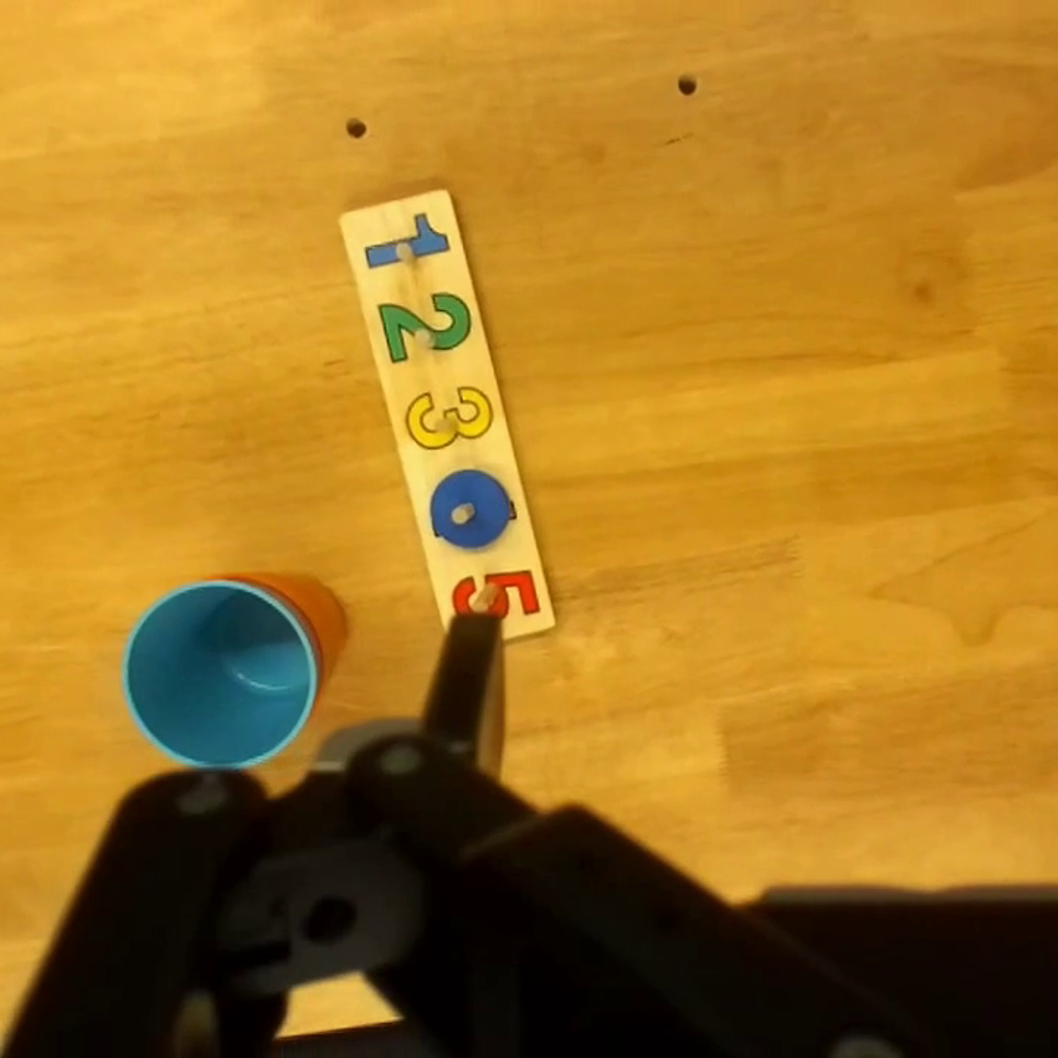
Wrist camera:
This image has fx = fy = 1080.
**How long is the wooden number peg board at (420, 373) in reality?**
20.5 centimetres

**What would you say the width of the wooden number peg board at (420, 373) is?**
5.7 centimetres

**For the log: distance between the blue disc at (473, 512) and the orange cup at (321, 616)?**
9.3 centimetres

